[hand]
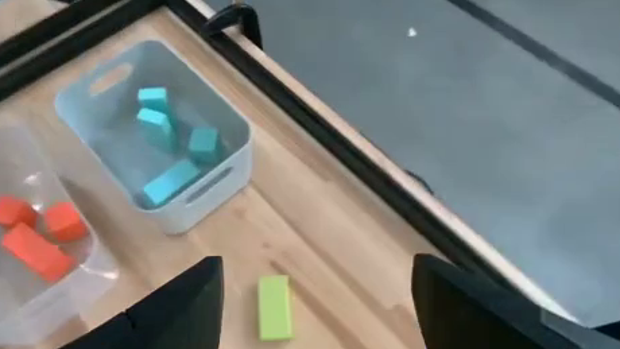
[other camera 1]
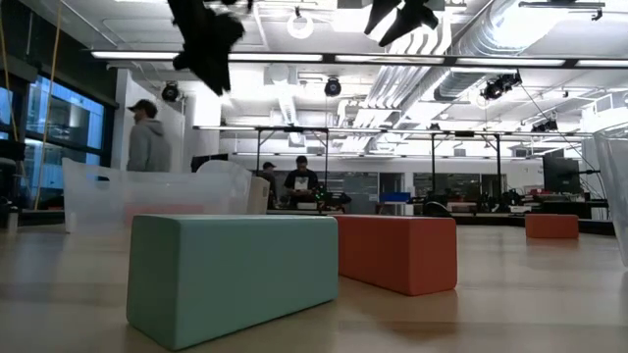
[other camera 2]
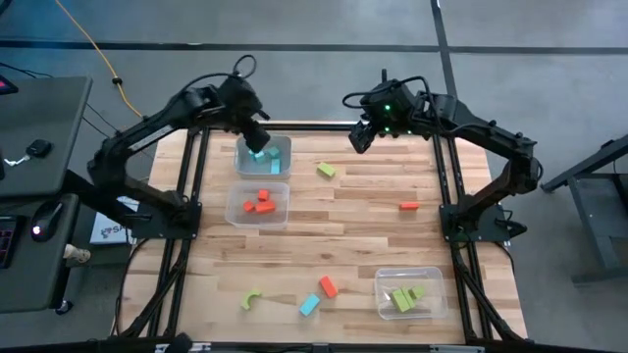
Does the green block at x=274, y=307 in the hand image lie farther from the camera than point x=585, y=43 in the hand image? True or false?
false

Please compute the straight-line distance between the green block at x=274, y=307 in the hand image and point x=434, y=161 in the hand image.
122.1cm

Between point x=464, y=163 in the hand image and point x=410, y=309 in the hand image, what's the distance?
119.0cm

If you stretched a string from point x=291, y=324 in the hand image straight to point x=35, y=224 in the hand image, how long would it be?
30.5cm

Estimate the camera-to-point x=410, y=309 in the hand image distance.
43.3cm

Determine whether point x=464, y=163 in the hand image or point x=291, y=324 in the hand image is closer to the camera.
point x=291, y=324 in the hand image

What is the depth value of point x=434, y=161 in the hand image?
153.4cm

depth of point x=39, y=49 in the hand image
59.4cm

